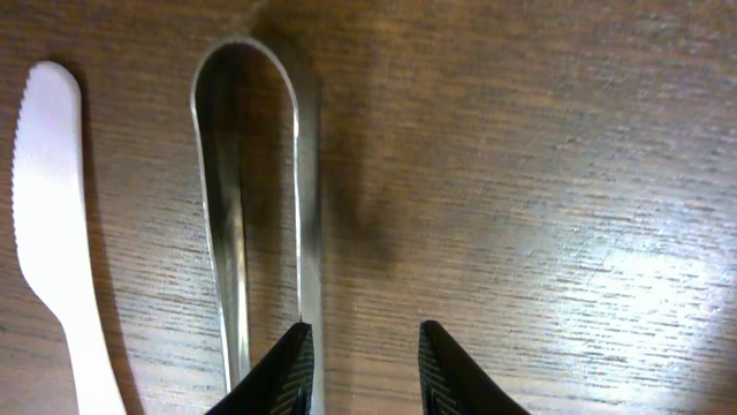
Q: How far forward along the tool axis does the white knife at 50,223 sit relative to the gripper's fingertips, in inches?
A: Around 0.9 in forward.
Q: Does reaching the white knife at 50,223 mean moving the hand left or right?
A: Easy: left.
